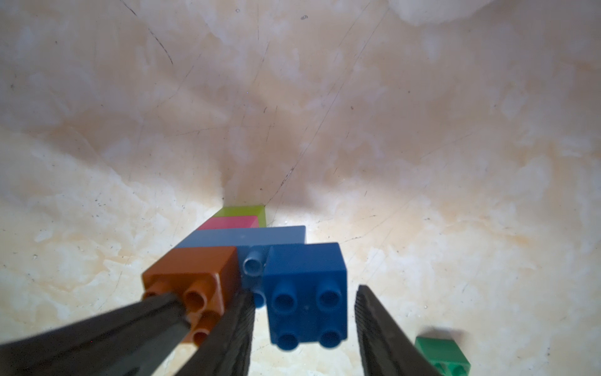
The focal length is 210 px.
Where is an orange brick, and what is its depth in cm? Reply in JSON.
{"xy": [197, 273], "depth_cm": 7.9}
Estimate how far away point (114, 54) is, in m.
0.14
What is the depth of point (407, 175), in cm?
14.7
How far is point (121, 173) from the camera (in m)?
0.15
